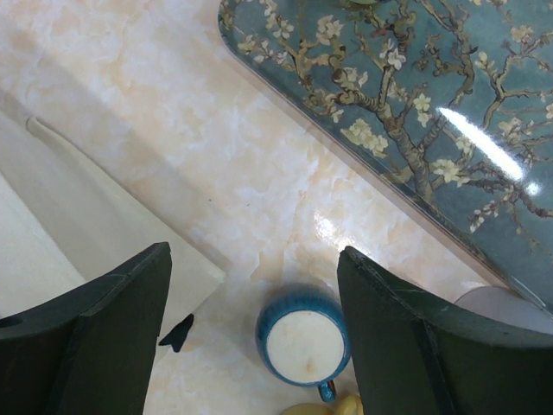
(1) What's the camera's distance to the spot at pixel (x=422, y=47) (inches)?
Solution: It's 13.6 inches away.
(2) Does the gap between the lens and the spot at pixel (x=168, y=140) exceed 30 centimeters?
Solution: yes
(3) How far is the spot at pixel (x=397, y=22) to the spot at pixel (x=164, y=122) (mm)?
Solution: I get 237 millimeters.
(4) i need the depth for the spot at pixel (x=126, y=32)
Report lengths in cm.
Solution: It's about 35.9 centimeters away.
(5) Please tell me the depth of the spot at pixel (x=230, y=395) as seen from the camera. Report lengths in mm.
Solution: 377 millimeters from the camera.
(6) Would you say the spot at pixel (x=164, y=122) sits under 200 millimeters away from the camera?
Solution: no
